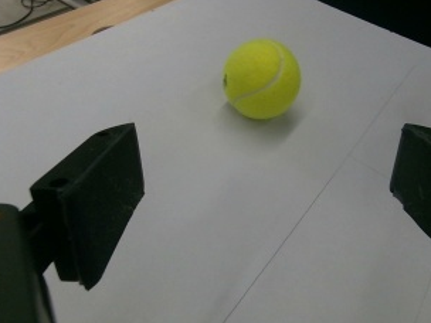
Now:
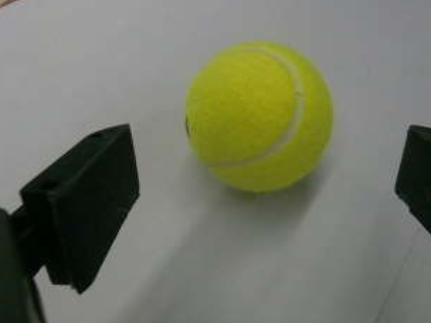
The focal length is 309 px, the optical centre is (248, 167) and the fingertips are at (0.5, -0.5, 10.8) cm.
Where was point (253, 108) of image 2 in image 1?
[260, 64]
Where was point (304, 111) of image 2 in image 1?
[284, 67]
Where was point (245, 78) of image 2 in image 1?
[256, 51]
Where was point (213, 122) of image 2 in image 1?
[240, 72]
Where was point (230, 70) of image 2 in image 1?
[249, 48]
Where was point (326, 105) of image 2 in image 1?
[296, 67]
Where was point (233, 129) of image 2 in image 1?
[250, 74]
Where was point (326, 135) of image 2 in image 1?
[297, 83]
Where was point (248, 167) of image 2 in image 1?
[258, 94]
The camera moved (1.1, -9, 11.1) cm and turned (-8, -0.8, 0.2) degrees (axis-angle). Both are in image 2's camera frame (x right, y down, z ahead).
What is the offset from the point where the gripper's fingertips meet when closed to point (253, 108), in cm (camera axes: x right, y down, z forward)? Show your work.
Same point in image 1: (260, 64)
Lens distortion: small
Corrected for the turn = (260, 64) rotated by (8, 0.8, -0.2) degrees = (265, 13)
Disparity in y = 13 - 108 = -95 px
Pixels from centre = 13 - 167 = -154 px
Depth = (focal length * move down - pixels from centre * move ahead) / disparity = (309 * (-9) - (-154) * 11.1) / (-95) = (-2781 - (-1709.4)) / (-95) = -1071.6 / (-95) = 11.3 cm
Right of the camera = (x - centre x) * depth / focal length = (253 - 248) * 11.3 / 309 = 0.2 cm
Down from the camera = (y - centre y) * depth / focal length = (108 - 167) * 11.3 / 309 = -2.2 cm
Offset = (right, down, depth) - fingertips = (0.2, -2.2, 11.3) - (0.5, -0.5, 10.8) = (-0.3, -1.7, 0.5) cm
Between the fingers? maybe
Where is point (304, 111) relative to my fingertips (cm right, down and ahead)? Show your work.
Same point in image 1: (284, 67)
Lens distortion: small
Corrected for the turn = (284, 67) rotated by (8, 0.8, -0.2) degrees = (290, 16)
Disparity in y = 16 - 111 = -95 px
Pixels from centre = 16 - 167 = -151 px
Depth = (focal length * move down - pixels from centre * move ahead) / disparity = (309 * (-9) - (-151) * 11.1) / (-95) = (-2781 - (-1676.1)) / (-95) = -1104.9 / (-95) = 11.6 cm
Right of the camera = (x - centre x) * depth / focal length = (304 - 248) * 11.6 / 309 = 2.1 cm
Down from the camera = (y - centre y) * depth / focal length = (111 - 167) * 11.6 / 309 = -2.1 cm
Offset = (right, down, depth) - fingertips = (2.1, -2.1, 11.6) - (0.5, -0.5, 10.8) = (1.6, -1.6, 0.8) cm
Between the fingers? maybe
